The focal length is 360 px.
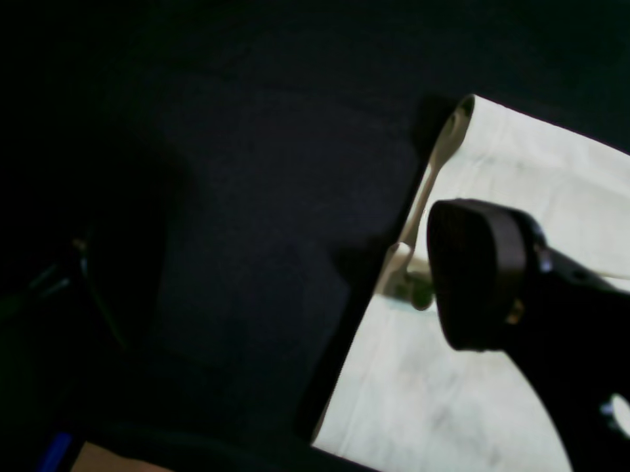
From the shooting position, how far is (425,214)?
0.22 metres

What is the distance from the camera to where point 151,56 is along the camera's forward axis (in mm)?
229

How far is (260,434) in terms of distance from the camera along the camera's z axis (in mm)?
218

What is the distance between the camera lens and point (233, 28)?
0.23m

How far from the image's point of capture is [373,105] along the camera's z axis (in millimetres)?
227

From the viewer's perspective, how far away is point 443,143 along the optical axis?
0.732 ft

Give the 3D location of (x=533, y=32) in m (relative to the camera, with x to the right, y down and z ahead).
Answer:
(0.138, -0.129, 0.229)

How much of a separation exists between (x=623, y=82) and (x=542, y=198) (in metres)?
0.09

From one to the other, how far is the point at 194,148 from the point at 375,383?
186 millimetres

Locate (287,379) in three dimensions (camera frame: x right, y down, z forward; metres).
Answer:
(-0.017, 0.089, 0.220)

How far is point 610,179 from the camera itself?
0.735 feet

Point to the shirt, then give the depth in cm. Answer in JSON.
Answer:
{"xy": [533, 197], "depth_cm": 22.3}

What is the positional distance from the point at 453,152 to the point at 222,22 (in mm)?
168

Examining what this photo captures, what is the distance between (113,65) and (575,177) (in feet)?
0.99

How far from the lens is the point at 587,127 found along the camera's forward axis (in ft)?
0.74
